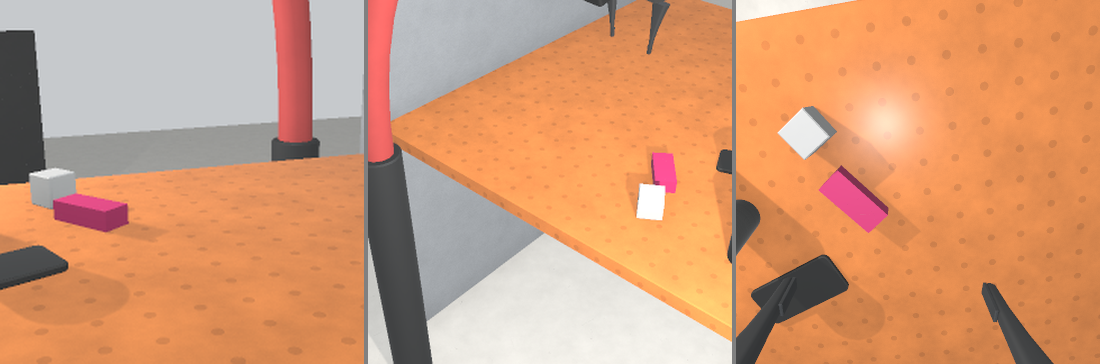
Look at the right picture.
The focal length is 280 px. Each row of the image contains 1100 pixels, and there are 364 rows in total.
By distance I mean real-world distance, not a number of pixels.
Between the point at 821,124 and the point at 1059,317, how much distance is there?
18.49 inches

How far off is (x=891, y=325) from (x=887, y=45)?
0.42 meters

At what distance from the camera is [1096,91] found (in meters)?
0.36

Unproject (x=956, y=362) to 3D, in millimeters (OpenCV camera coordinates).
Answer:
(65, 313, 486)

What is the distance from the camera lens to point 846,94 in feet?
1.10

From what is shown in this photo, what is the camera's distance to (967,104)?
0.35 metres

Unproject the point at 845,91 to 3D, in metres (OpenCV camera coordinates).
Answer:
(-0.090, -0.112, 0.334)

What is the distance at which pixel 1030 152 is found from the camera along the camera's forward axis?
376 millimetres

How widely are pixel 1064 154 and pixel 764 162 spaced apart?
1.308 feet

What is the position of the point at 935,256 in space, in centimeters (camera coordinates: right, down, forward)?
(2.5, 11.1, 41.7)

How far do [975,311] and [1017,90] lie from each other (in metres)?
0.34

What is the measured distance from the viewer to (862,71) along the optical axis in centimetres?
32.9

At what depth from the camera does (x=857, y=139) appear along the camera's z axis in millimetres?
354

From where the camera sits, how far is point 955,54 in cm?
33.1

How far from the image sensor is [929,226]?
40.0 centimetres

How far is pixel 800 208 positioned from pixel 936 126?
0.722 feet

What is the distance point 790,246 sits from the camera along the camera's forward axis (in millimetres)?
396
